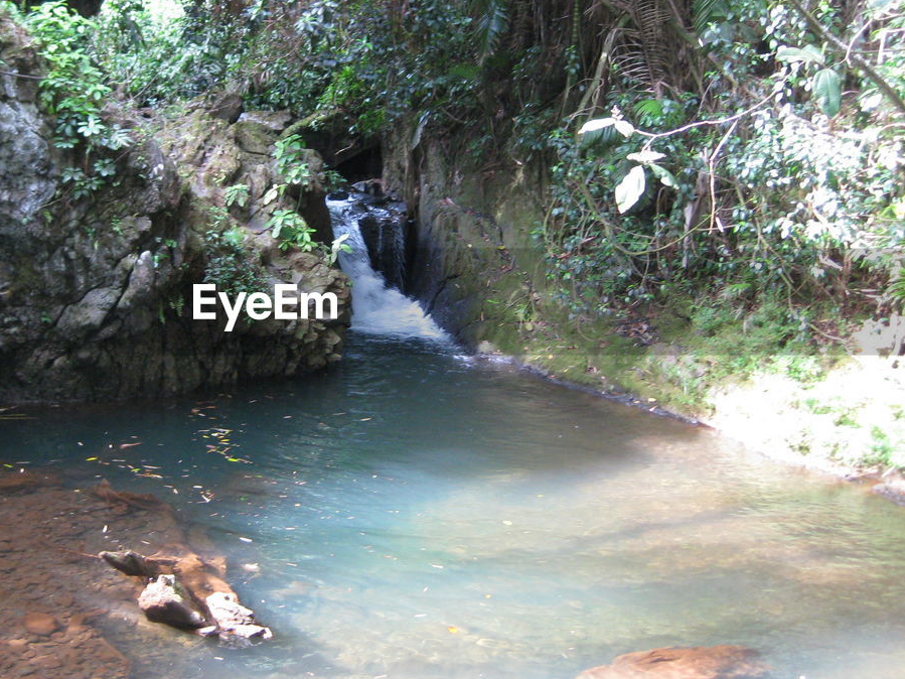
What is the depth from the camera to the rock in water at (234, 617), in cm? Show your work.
Edge pixels: (209, 595), (253, 642)
Physical size parallel to the image plane ≈ 36.1 cm
Size in the image = sqrt((253 - 209)^2 + (642 - 595)^2) = 64 px
Focal length ≈ 910 px
Distance from the camera = focal length * physical size / size in the image = 910 * 36.1 / 64 = 513.3 cm
